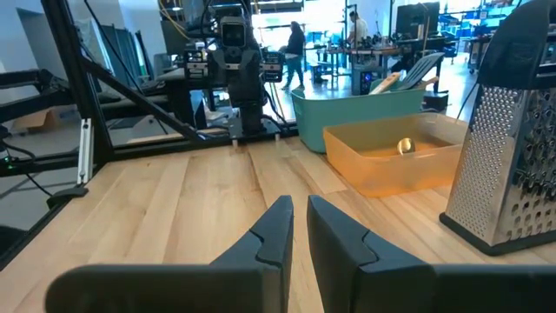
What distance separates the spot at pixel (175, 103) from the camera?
1138 mm.
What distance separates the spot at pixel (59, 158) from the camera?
673 mm.
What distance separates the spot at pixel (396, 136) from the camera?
592 mm.
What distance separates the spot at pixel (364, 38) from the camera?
5070 mm.
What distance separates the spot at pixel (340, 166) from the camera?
497 mm.
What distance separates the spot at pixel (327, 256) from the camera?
80 mm.
